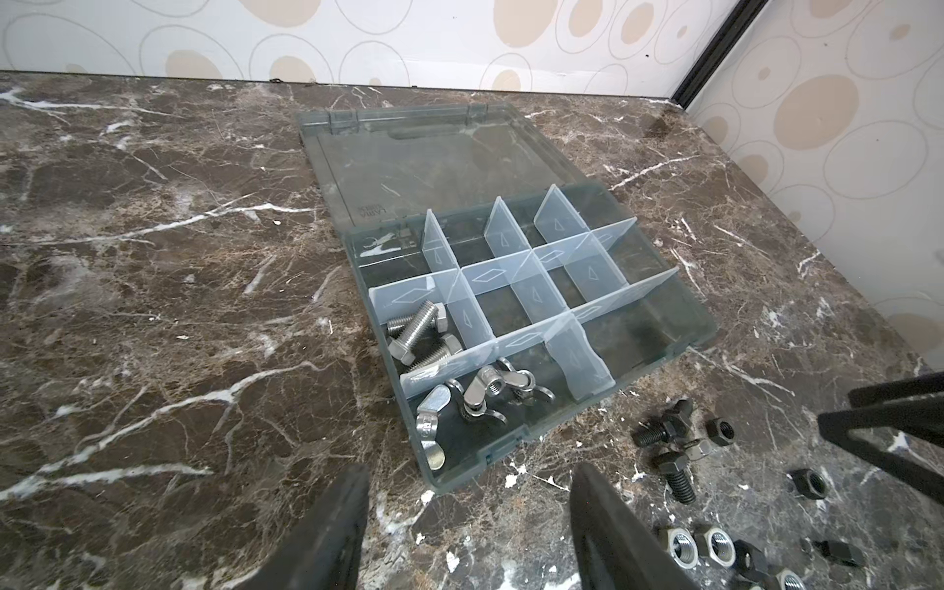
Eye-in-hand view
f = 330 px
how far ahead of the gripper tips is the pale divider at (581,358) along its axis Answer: 15.8 cm.
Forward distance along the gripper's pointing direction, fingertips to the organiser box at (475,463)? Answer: 7.7 cm.
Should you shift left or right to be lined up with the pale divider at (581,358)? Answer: Right.
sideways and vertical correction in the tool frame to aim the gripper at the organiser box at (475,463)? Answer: Right by 0.5 cm, down by 9.3 cm.
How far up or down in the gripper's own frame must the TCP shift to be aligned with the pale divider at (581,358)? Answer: Down by 7.9 cm.
